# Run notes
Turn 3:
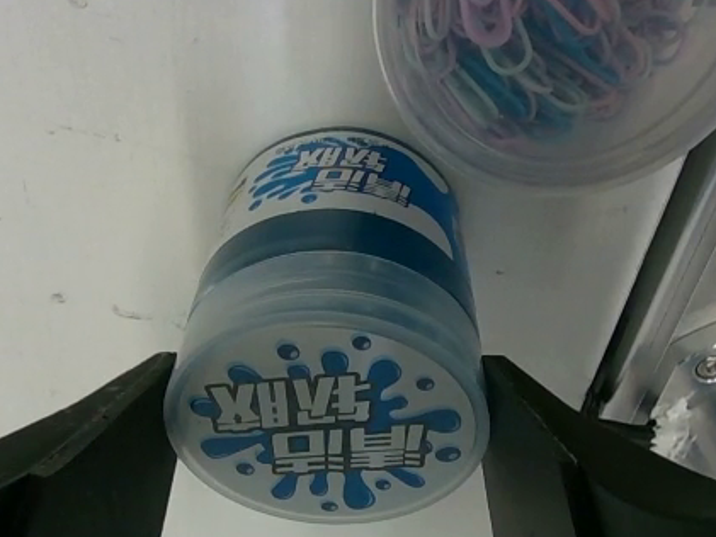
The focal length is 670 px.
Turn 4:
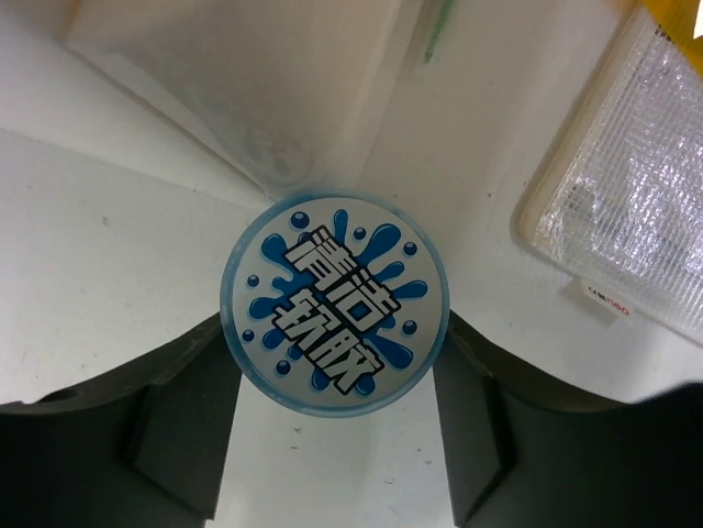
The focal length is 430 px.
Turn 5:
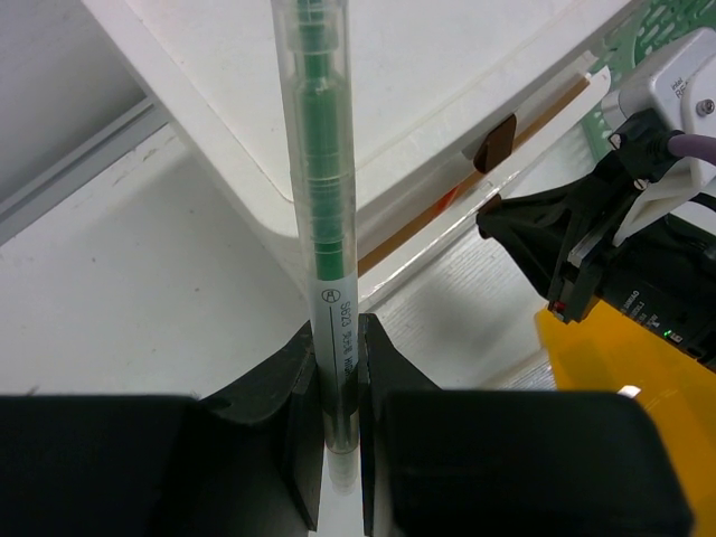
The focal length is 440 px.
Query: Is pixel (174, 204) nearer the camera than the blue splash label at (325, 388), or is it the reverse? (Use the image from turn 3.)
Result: It's the blue splash label at (325, 388).
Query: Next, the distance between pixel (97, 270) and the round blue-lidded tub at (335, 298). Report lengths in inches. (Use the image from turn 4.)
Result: Straight line: 4.8 inches.
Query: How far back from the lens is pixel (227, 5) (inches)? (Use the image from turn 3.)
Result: The camera is 5.9 inches from pixel (227, 5).
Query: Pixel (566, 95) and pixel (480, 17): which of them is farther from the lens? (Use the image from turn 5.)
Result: Looks like pixel (566, 95).
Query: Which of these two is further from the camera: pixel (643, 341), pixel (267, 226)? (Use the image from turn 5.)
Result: Looks like pixel (643, 341).
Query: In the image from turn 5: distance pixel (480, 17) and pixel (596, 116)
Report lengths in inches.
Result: About 11.8 inches.
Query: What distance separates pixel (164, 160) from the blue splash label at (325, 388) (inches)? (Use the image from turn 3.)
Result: Estimated: 3.3 inches.
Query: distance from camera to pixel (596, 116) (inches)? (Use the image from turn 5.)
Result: It's roughly 17.6 inches from the lens.
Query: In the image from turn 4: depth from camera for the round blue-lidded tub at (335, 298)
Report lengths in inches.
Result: Estimated at 4.6 inches.
